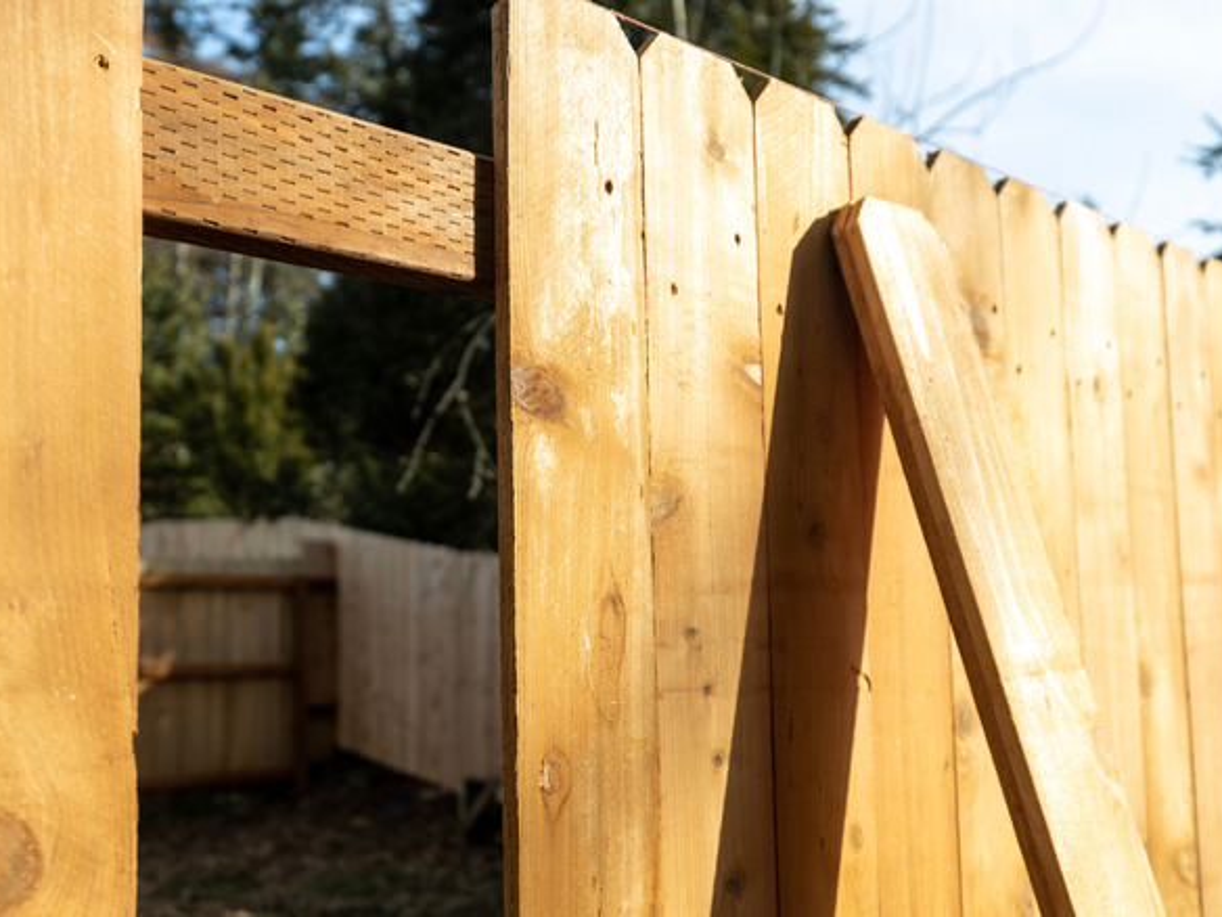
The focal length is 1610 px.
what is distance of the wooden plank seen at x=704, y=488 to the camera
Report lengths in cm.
Approximately 116.0 cm
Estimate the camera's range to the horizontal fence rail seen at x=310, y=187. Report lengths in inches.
Approximately 40.0 in
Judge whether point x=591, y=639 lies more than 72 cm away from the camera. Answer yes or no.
Yes
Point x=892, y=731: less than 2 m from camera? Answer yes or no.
Yes
